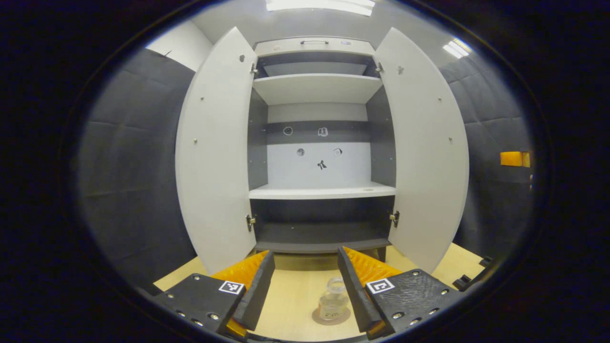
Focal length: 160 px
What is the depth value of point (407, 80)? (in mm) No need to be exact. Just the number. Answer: 273
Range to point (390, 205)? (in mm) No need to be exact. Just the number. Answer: 479
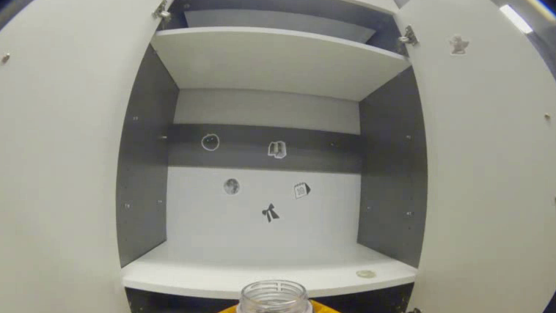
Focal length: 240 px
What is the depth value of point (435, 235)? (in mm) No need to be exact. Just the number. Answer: 300
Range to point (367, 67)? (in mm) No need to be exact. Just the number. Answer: 474
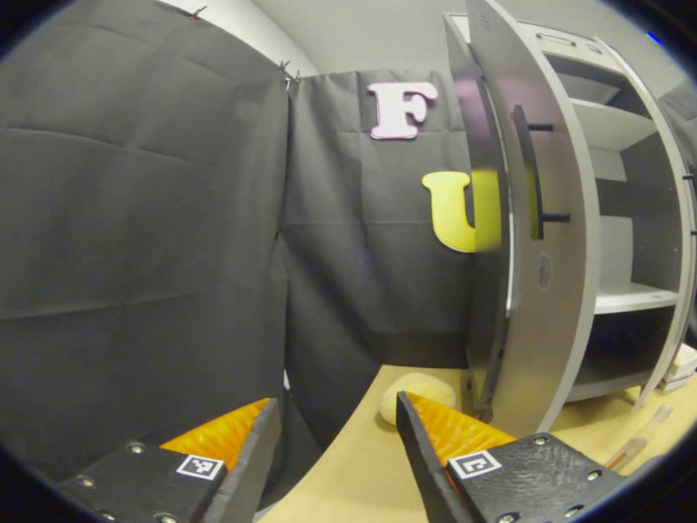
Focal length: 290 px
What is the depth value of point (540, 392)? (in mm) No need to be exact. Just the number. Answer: 250
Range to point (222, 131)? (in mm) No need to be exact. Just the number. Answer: 832
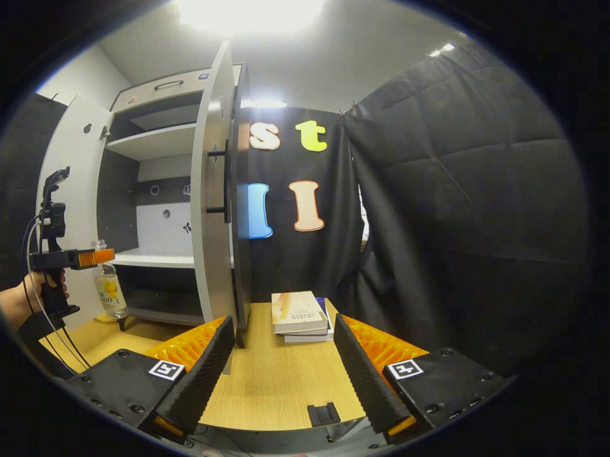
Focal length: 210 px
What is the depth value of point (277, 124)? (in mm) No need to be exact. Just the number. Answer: 1050
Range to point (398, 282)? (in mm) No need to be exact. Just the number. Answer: 795
